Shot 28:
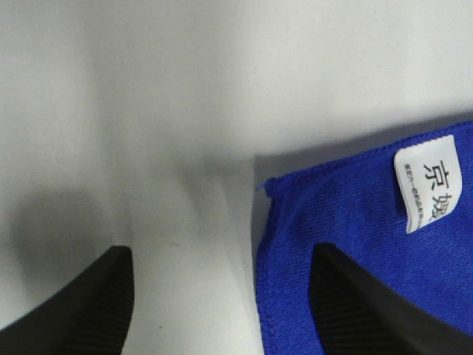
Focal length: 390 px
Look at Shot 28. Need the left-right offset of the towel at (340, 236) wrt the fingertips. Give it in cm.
Right: 4.5 cm

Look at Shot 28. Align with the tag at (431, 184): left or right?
Right

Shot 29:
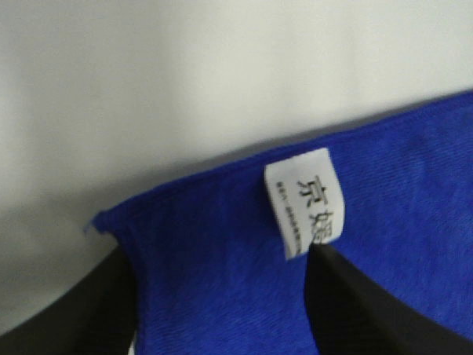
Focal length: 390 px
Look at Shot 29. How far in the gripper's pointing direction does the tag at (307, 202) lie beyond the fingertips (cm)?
1.3 cm

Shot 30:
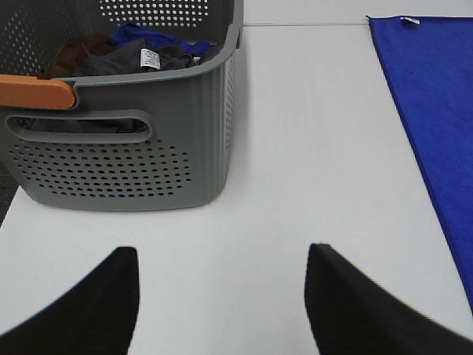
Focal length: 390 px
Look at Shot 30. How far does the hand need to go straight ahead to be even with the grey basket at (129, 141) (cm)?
21.8 cm

